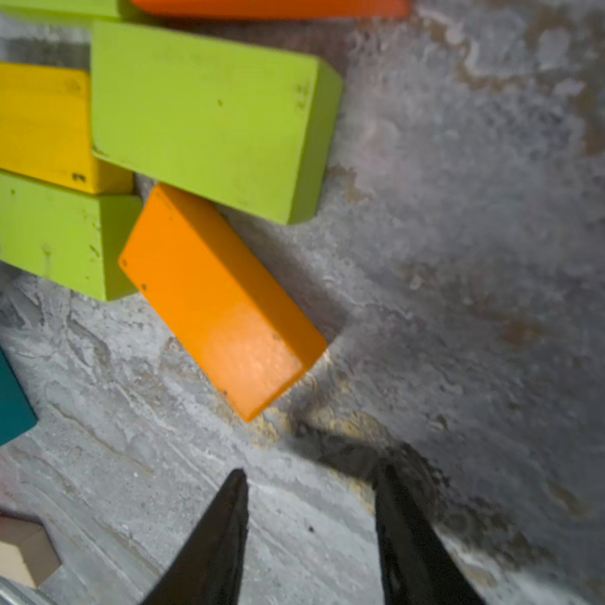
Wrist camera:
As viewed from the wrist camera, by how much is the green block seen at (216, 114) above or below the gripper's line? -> Moving 0.088 m up aligns it.
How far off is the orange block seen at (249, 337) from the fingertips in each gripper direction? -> Estimate: 0.016 m left, 0.042 m up and 0.008 m forward.
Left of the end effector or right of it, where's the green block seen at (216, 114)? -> Confirmed: left.
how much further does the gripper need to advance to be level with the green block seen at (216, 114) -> About 0.020 m, forward only.
